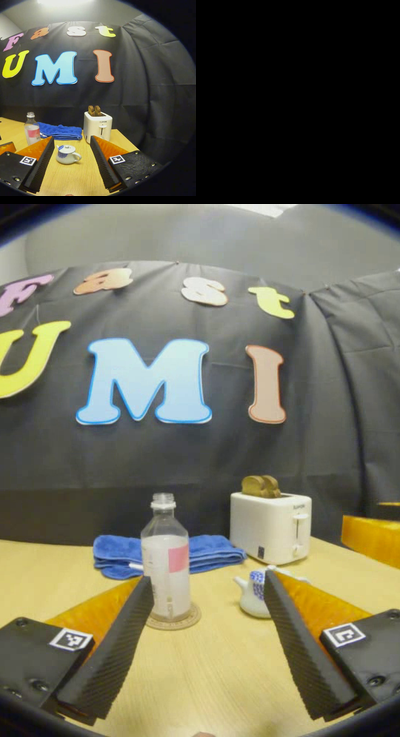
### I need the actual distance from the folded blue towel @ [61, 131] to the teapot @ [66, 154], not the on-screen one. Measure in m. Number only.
0.28

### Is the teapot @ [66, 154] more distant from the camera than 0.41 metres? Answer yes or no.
No.

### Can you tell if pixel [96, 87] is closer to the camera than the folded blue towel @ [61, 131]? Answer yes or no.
No.

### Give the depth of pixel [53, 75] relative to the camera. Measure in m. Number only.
0.54

